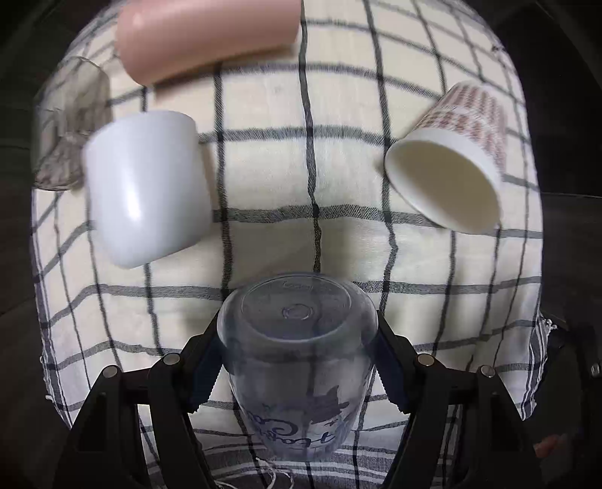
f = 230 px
the checked cloth at (338,233) vs the white cup at (147,187) farther ... the checked cloth
which nearer pixel (260,404) or pixel (297,56) ... pixel (260,404)
depth reading for pixel (246,173) ... 13.4 cm
